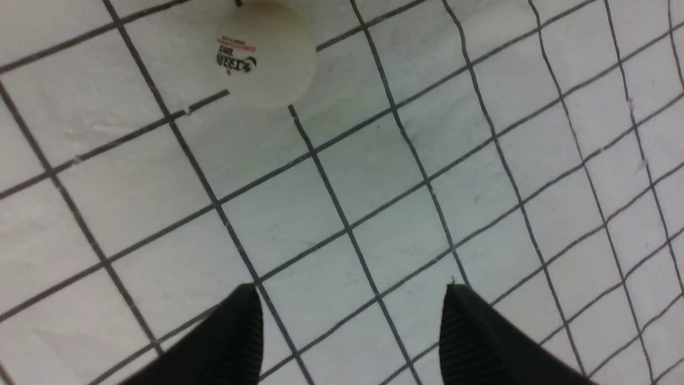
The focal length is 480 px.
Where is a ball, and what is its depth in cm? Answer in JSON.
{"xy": [264, 41], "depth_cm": 18.2}
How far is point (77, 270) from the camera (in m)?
0.190
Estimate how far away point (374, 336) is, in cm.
23.7
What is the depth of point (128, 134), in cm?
19.5
